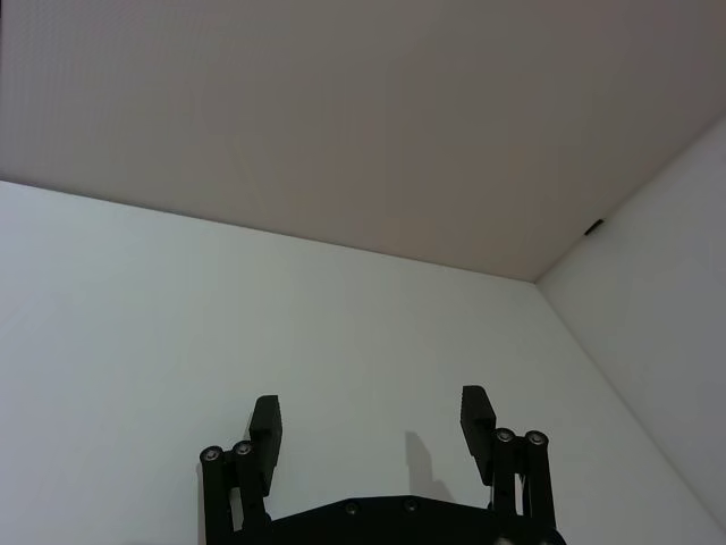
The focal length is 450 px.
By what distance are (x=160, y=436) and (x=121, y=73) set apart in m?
0.14

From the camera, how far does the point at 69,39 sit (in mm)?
159

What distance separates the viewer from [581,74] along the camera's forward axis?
22.6 centimetres

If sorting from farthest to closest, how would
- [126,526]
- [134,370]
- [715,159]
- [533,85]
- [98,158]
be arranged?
[715,159] → [533,85] → [98,158] → [134,370] → [126,526]

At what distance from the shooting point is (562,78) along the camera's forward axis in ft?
0.74

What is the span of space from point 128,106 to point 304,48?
7.6 cm

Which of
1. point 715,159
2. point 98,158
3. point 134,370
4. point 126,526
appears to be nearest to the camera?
point 126,526

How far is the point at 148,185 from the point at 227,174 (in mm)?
37

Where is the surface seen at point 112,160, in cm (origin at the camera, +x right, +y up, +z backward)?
(-11.1, 5.0, -19.9)

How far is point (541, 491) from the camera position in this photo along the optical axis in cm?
12.7

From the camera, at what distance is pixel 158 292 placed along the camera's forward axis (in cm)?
19.3

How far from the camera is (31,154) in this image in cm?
18.7

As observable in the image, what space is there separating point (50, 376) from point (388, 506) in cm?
12.2

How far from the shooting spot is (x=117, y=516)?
138 millimetres

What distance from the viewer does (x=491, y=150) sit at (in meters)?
0.25

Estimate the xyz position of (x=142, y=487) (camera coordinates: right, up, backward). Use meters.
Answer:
(-0.072, -0.071, -0.146)

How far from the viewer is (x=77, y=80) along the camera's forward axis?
0.17 metres

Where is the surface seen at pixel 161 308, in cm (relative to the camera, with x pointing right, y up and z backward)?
(-8.5, -1.5, -19.0)

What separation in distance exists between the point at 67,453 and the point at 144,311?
0.06 m

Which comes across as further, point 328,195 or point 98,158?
point 328,195

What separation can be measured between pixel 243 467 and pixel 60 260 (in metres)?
0.11

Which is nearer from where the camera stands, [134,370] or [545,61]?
[134,370]

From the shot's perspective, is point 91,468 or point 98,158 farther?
point 98,158
